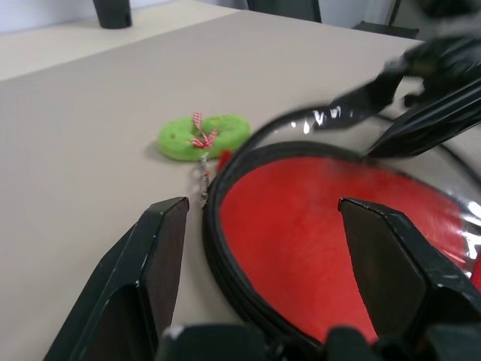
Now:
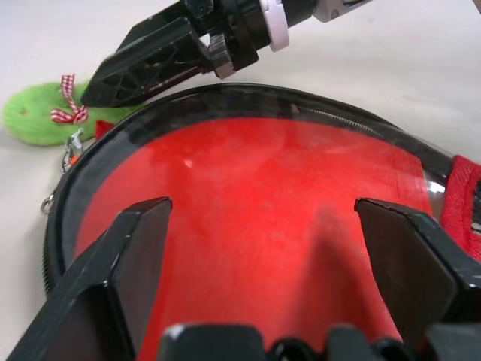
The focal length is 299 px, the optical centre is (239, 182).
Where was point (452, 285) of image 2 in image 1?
on the gripper
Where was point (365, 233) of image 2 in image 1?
on the gripper
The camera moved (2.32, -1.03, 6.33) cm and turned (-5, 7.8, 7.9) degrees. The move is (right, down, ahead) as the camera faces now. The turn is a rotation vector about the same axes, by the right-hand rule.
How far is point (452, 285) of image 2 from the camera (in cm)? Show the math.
Same point in image 1: it moves with the camera, so can't triangulate
Depth by eye: about 6.0 cm
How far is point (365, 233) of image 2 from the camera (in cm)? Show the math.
Same point in image 1: it moves with the camera, so can't triangulate
Depth by eye: about 10.3 cm
